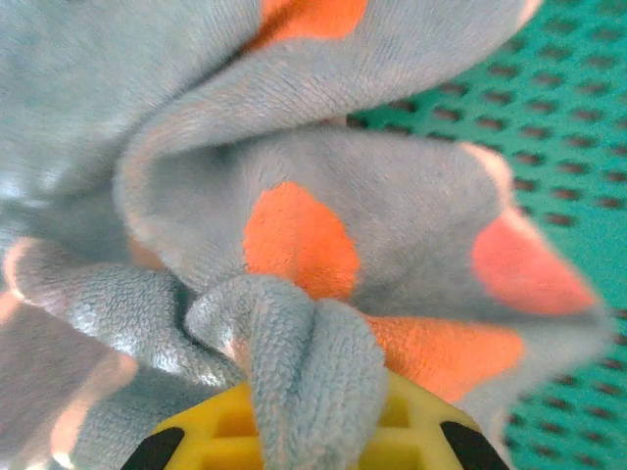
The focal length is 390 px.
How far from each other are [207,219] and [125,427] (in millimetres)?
66

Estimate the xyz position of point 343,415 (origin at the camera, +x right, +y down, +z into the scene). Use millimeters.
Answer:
(6, 30, 65)

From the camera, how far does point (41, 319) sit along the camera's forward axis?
0.441 feet

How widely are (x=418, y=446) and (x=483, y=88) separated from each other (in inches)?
4.49

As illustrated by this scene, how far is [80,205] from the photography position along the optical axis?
5.58 inches

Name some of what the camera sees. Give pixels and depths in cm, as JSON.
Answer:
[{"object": "teal basket", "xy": [578, 117], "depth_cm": 12.7}, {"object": "dotted towel", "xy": [295, 246], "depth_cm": 12.3}]

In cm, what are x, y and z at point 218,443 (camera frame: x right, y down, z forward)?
(-1.5, 3.4, 6.4)

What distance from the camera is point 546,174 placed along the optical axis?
0.422 feet

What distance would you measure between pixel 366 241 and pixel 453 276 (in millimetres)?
36

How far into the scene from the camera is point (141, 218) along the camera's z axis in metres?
0.12

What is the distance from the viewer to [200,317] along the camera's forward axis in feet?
0.34

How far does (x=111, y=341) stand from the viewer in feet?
0.39

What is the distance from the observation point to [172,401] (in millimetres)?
116

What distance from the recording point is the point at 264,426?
0.07m

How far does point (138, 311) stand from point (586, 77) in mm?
161

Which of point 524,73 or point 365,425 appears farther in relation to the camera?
point 524,73

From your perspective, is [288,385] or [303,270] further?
[303,270]

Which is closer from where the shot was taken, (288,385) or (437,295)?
(288,385)
